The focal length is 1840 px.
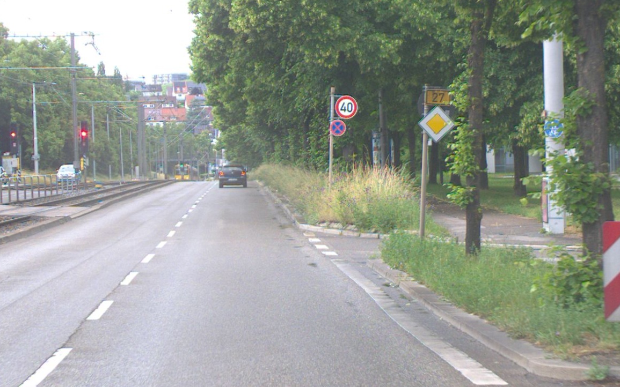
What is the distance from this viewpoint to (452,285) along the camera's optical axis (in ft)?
71.9

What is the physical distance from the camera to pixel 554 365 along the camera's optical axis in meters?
13.5

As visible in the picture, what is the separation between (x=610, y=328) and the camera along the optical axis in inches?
590

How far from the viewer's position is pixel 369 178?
4625 centimetres

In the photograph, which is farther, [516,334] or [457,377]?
[516,334]

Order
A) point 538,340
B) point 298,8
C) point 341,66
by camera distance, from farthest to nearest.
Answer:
point 341,66
point 298,8
point 538,340

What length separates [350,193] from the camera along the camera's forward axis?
144 feet

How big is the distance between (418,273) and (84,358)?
10739mm

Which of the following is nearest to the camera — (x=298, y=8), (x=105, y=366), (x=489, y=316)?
(x=105, y=366)

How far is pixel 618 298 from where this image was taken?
1641 centimetres

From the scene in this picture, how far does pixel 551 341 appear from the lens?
15.1 m

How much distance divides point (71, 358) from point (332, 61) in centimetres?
3862

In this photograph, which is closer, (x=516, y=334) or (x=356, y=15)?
(x=516, y=334)

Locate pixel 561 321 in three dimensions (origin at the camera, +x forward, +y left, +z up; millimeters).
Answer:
(14867, -2022, -1024)

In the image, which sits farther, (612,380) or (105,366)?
(105,366)

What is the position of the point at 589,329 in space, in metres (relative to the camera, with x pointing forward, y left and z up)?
(14.48, -2.19, -1.06)

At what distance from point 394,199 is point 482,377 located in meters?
28.1

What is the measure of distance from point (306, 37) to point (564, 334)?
134ft

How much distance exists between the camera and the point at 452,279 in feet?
72.8

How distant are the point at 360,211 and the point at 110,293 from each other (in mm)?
21951

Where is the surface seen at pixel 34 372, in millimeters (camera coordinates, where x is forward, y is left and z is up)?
(13326, 2005, -1292)

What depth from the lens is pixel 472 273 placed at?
67.0 ft

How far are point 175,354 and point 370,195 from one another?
2727 cm
